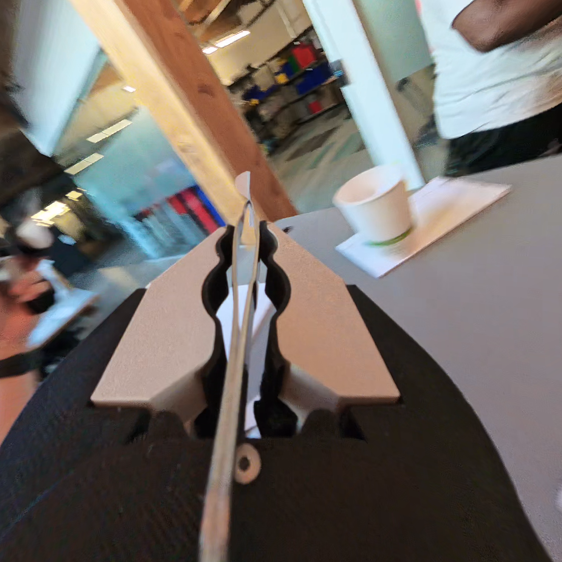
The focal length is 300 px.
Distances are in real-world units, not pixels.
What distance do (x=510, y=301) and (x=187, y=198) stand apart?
416.6 cm

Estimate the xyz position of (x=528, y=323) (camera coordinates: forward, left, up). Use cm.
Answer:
(29.9, -21.2, -3.3)

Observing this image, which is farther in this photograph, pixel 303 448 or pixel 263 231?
pixel 263 231

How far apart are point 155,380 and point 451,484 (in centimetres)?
5.8

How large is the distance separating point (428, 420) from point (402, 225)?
0.374 meters

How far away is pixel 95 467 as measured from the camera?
1.97 inches

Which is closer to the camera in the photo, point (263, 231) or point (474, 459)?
point (474, 459)

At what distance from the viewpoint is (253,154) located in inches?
36.85

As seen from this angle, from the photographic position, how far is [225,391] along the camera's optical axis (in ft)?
0.224

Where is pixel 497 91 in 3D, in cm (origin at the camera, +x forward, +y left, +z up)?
(75.7, -51.4, 46.7)

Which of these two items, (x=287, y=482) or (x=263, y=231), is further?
(x=263, y=231)

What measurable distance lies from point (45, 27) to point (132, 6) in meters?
3.176

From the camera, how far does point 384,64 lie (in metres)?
1.681

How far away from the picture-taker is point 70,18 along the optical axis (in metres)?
2.272

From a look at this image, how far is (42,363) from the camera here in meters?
2.455

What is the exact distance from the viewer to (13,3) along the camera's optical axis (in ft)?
7.679

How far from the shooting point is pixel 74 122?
3460 millimetres

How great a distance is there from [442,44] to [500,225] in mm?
649

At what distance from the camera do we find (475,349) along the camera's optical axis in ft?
1.001

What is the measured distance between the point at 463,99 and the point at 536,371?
81.2cm

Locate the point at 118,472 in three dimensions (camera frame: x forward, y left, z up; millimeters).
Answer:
(50, 27, -30)
